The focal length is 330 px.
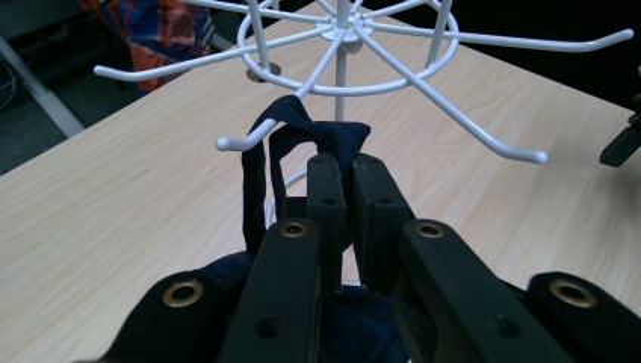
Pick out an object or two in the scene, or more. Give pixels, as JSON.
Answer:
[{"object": "navy cloth", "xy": [337, 136]}]

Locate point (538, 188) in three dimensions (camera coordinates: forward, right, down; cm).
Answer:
(35.1, 23.5, 0.7)

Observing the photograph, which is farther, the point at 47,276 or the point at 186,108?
the point at 186,108

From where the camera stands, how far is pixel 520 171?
364mm

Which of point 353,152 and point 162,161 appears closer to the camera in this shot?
point 353,152

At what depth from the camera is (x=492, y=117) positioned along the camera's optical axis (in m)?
0.417

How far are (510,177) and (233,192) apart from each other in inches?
11.82

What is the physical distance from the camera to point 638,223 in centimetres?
32.6

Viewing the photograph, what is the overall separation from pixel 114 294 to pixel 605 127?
0.573m

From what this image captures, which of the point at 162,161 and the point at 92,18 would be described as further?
the point at 92,18

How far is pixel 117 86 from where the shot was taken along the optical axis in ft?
4.432

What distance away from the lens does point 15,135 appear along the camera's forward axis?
1196 mm

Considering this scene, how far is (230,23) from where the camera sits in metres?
1.664

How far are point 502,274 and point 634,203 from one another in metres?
0.181

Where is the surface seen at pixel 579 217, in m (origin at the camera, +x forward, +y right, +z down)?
(0.330, 0.263, 0.036)

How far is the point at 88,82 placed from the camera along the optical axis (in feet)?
4.483

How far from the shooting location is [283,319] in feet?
0.169

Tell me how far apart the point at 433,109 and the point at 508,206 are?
6.09 inches
